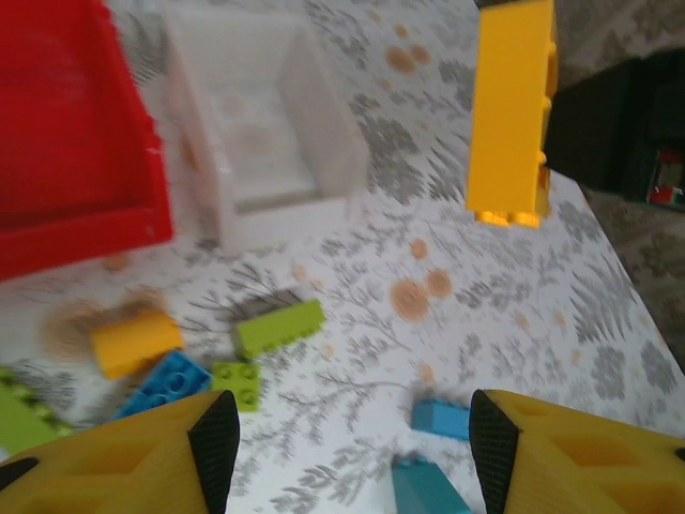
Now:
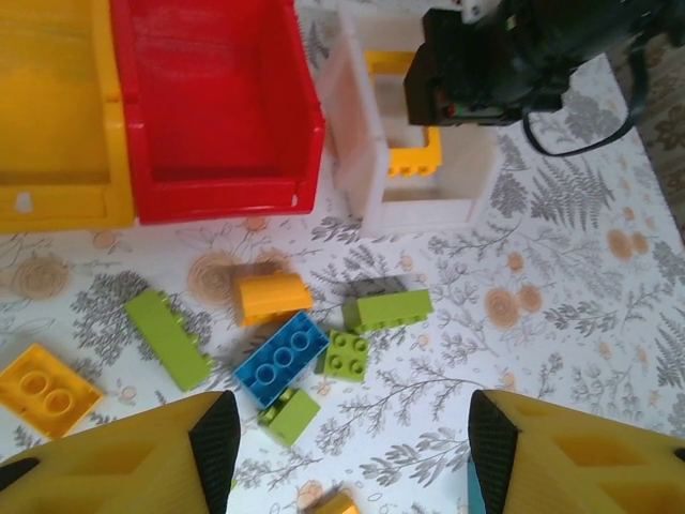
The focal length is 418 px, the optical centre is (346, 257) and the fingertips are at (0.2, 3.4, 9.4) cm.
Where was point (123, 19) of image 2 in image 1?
out of view
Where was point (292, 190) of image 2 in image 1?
[145, 219]
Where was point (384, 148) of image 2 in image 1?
[225, 157]
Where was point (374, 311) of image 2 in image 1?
[257, 333]
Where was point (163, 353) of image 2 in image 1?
out of view
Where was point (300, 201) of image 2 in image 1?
[156, 230]
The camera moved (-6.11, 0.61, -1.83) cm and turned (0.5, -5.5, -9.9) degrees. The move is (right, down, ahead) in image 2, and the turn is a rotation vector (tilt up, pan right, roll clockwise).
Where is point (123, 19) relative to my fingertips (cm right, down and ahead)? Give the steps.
Match in image 1: out of view, so can't triangulate
Depth ≈ 24.6 cm
Right of the camera ≈ -13.3 cm
Down from the camera ≈ -14.2 cm
From the fingertips = (right, down, depth) − fingertips = (-13.3, -14.2, 24.6) − (0.2, 3.4, 9.4) = (-13.5, -17.6, 15.2) cm
Between the fingers? no
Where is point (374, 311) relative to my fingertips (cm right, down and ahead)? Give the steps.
Match in image 1: (257, 333)
Lens distortion: small
With the camera's turn undone = (257, 333) rotated by (-0.5, 5.5, 9.9) degrees = (286, 323)
Shift in x = 286 − 374 = -88 px
Pixels from centre = 286 − 346 = -60 px
Depth = (focal length × move right − pixels from centre × move ahead) ÷ shift = (418 × (-6.11) − (-60) × (-1.83)) ÷ (-88) = (-2553.98 − 109.8) ÷ (-88) = -2663.78 ÷ (-88) = 30.3 cm
Right of the camera = (x − centre x) × depth ÷ focal length = (374 − 346) × 30.3 ÷ 418 = 2.0 cm
Down from the camera = (y − centre y) × depth ÷ focal length = (311 − 257) × 30.3 ÷ 418 = 3.9 cm
From the fingertips = (right, down, depth) − fingertips = (2.0, 3.9, 30.3) − (0.2, 3.4, 9.4) = (1.8, 0.5, 20.9) cm
Between the fingers? no
